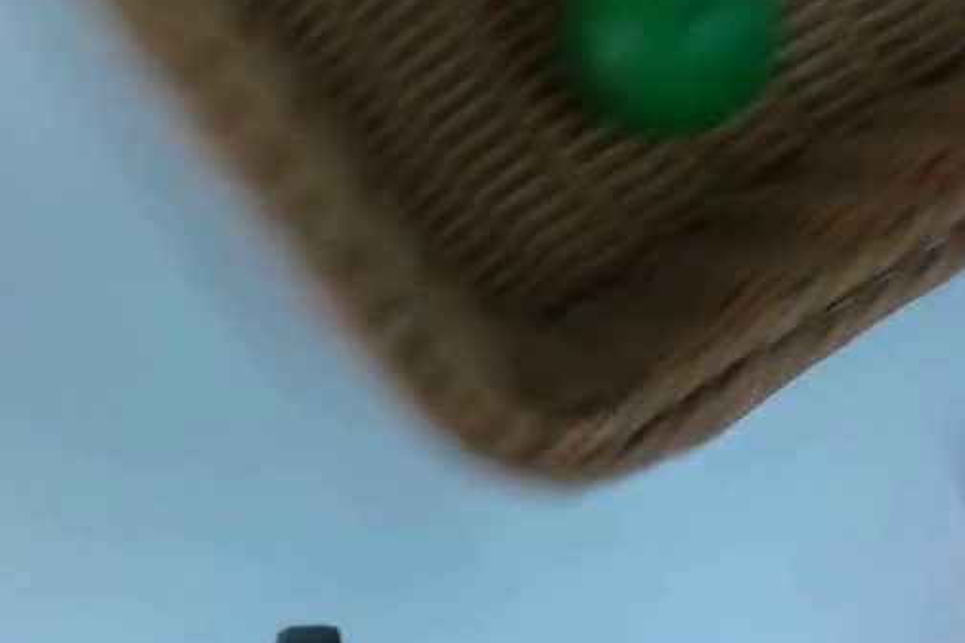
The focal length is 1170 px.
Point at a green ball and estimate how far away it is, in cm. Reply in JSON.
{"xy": [667, 23], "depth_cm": 23.9}
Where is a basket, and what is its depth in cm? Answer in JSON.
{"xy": [445, 337], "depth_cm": 20.8}
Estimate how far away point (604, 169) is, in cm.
26.5
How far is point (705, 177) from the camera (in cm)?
26.8
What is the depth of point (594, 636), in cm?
27.8
